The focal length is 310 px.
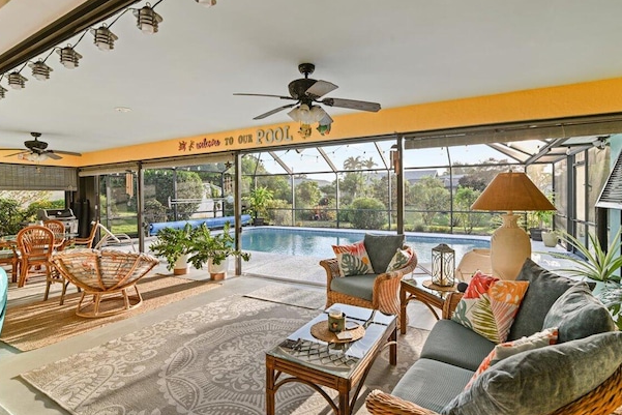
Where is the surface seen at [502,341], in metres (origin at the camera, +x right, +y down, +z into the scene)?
(1.11, 0.77, 1.79)

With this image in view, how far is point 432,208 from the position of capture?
9747 mm

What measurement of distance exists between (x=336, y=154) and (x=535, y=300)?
8579mm

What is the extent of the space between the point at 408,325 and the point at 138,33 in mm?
3495

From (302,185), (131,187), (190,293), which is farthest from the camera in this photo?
(302,185)

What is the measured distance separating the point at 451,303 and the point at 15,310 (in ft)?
15.8

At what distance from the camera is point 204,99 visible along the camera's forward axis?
3754 millimetres

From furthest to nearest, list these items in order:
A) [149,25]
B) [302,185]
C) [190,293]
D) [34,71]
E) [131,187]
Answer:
[302,185], [131,187], [190,293], [34,71], [149,25]

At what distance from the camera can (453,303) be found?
7.55 feet

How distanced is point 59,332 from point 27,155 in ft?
14.5

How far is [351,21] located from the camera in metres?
2.05

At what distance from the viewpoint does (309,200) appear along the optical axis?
11.6 m

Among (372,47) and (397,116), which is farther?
(397,116)

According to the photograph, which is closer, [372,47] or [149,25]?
[149,25]

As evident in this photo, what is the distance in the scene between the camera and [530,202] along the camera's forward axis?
233 cm

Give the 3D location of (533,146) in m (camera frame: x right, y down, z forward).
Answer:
(5.05, -1.38, 7.05)

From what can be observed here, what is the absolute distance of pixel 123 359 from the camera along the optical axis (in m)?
2.59

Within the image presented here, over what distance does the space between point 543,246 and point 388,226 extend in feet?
13.7

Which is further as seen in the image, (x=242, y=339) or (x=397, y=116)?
(x=397, y=116)

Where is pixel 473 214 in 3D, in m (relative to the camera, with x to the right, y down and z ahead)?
(4.72, 0.21, 9.04)

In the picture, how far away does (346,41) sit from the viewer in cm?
233

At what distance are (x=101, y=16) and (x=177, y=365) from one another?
236 centimetres

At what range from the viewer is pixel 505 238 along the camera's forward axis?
2.48m
